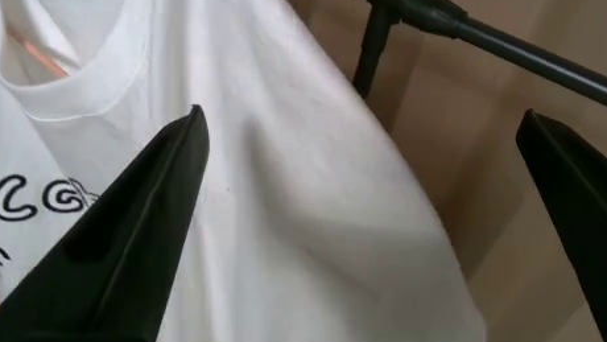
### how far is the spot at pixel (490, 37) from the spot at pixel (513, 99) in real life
approx 31.0cm

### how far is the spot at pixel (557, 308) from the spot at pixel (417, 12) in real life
approx 61.2cm

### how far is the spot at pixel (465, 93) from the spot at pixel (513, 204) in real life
approx 19.8cm

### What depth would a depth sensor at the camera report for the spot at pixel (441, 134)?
The camera is 68.2cm from the spot at pixel (441, 134).

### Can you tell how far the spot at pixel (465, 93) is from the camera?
About 62.5cm from the camera.

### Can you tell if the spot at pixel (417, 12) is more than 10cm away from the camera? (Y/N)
Y.

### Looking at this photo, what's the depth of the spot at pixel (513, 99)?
The depth is 58.6cm.

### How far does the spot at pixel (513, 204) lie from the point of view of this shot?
66.2cm, roughly.

